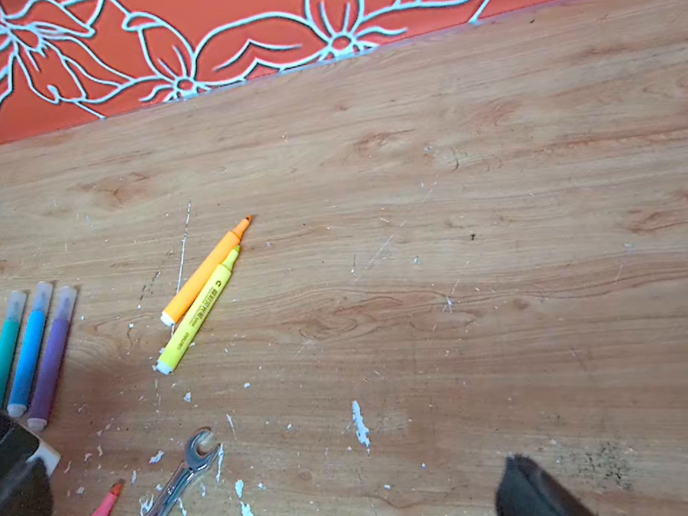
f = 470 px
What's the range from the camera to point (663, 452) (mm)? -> Maybe 292 mm.
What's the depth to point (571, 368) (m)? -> I'd say 0.324 m.
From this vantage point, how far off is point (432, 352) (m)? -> It's 0.347 m away.
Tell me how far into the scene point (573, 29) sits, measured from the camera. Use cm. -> Depth: 49.5 cm.
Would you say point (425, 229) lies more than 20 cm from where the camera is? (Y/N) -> Y.
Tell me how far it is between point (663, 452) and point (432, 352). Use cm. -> Approximately 12.8 cm.
